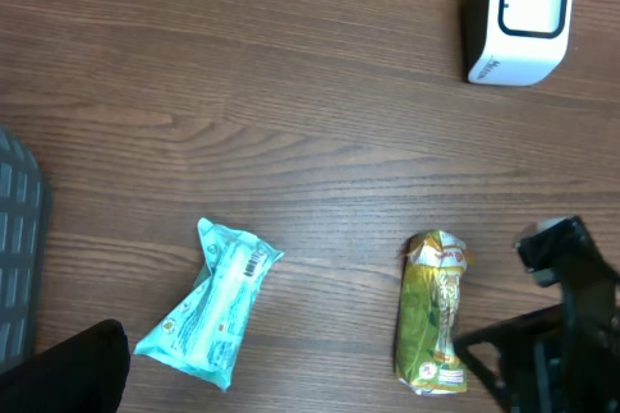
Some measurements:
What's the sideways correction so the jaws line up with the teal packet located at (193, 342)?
11.8 cm left
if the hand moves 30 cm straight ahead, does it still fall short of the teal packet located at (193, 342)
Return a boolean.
False
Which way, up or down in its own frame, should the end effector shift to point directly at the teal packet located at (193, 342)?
Down
